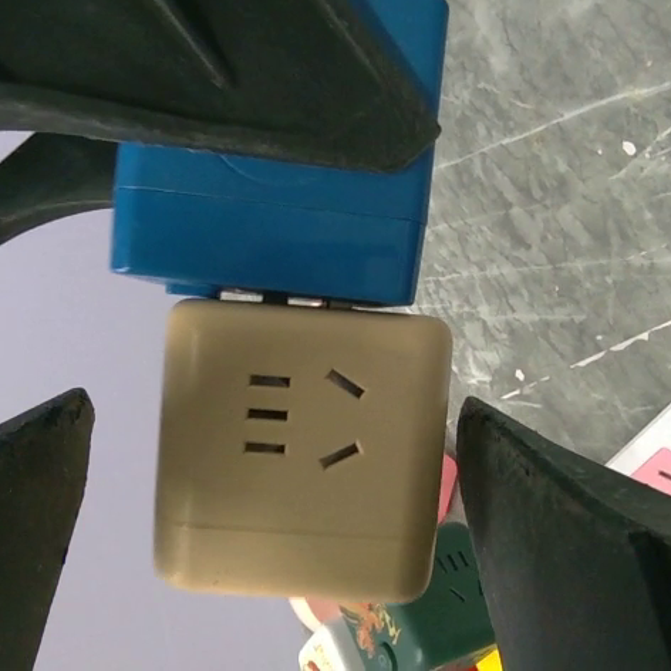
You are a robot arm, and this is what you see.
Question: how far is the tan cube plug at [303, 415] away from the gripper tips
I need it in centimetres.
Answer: 3.4

